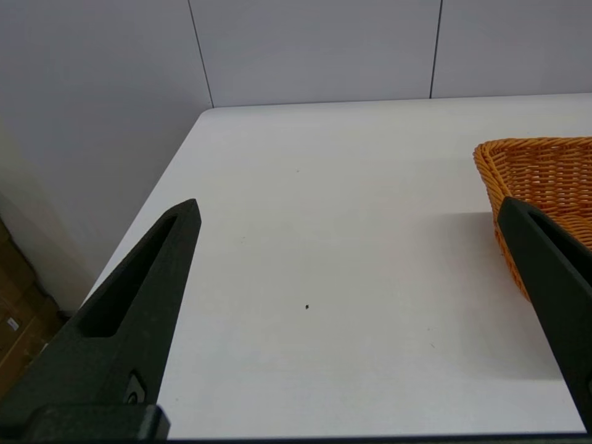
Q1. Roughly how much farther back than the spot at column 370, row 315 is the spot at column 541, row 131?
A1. Close to 9.6 inches.

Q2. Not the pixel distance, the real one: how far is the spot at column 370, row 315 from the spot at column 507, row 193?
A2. ~6.5 inches

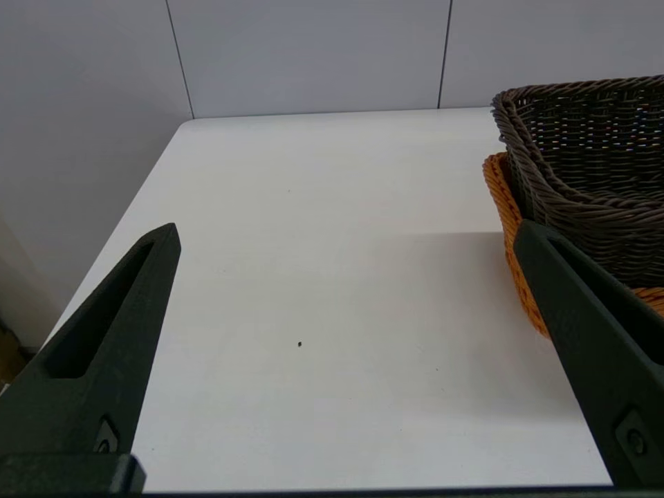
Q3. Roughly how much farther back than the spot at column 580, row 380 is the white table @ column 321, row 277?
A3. Close to 13.2 inches.

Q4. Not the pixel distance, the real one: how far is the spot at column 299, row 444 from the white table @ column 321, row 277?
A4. ~6.6 inches

